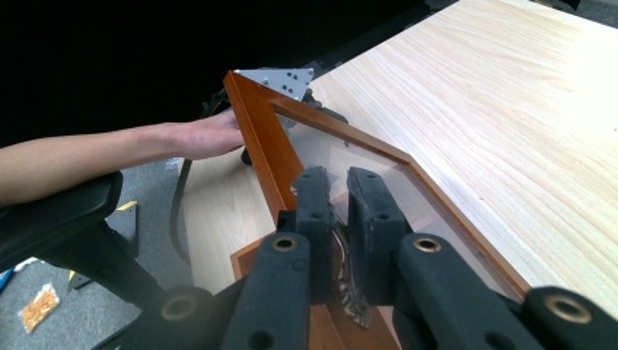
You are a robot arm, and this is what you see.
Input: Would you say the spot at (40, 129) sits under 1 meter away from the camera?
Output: Yes
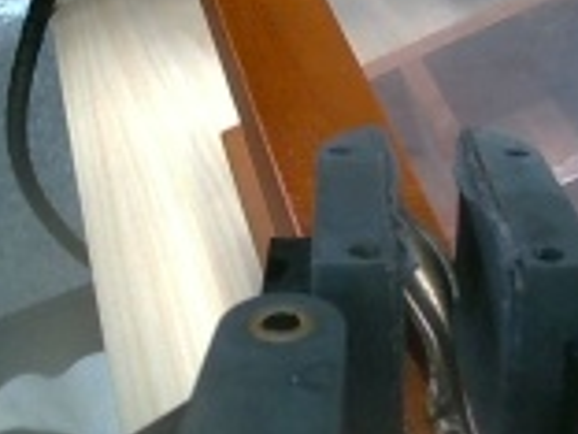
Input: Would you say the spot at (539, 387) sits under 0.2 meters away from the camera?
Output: Yes
